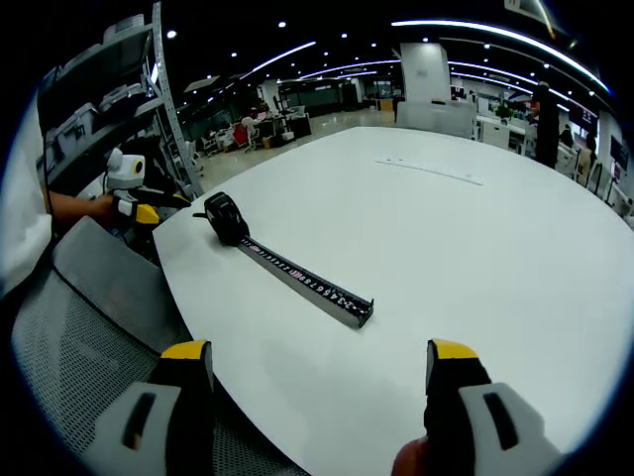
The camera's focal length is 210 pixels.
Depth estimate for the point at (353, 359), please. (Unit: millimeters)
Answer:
I'd say 171 mm.
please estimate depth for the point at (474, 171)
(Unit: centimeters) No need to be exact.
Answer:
Around 44 cm.
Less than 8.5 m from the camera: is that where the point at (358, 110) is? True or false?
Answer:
True
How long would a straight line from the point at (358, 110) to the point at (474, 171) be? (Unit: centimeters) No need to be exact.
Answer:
I'd say 640 cm.
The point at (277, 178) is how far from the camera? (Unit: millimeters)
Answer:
That's 561 mm.
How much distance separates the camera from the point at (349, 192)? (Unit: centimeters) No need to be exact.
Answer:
Around 42 cm.
